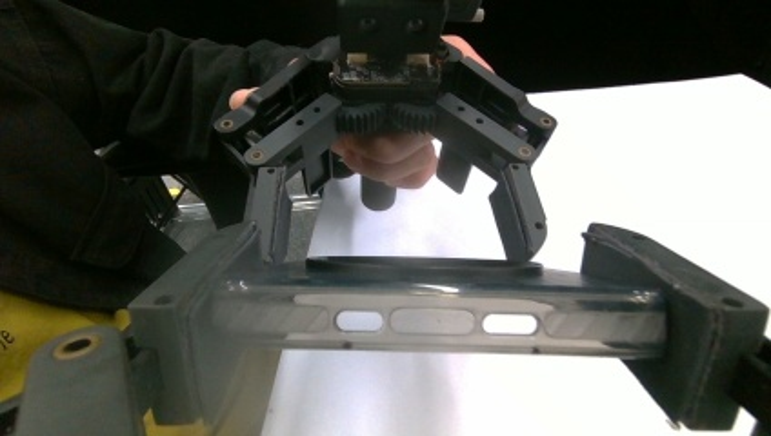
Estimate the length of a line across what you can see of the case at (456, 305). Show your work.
True span ≈ 8.6 cm
Opposite edges: (211, 299), (662, 311)
Span in the image = √((662 - 211)² + (311 - 299)²) = 451 px
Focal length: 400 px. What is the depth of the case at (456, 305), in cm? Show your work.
Distance = focal length · true span / span in the image = 400 · 8.6 / 451 = 7.6 cm
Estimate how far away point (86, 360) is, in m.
0.06
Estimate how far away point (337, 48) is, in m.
0.18
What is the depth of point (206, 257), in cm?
8.4
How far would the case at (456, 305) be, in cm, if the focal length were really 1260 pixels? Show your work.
Distance = focal length · true span / span in the image = 1260 · 8.6 / 451 = 24.0 cm
